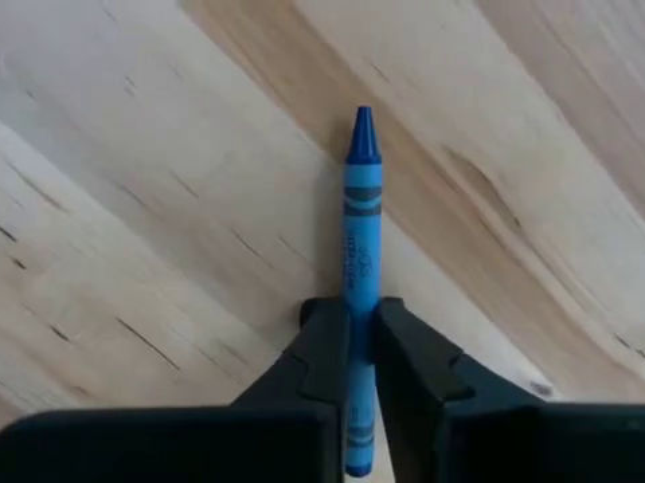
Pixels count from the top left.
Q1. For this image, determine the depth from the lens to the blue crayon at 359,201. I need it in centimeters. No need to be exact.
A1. 9

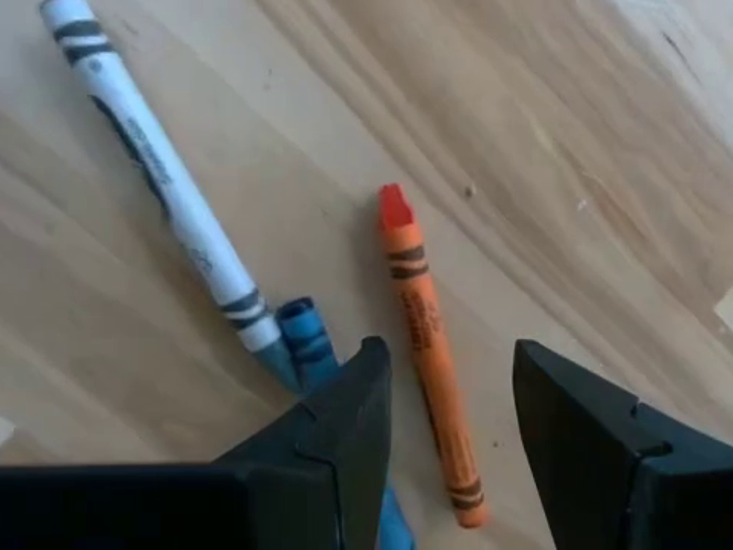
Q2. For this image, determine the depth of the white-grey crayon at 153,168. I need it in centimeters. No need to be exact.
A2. 11

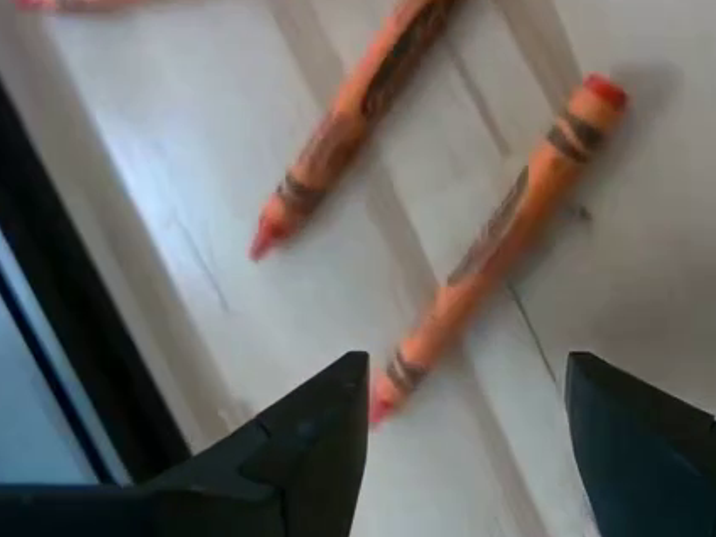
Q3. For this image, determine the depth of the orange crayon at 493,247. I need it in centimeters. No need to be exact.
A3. 10

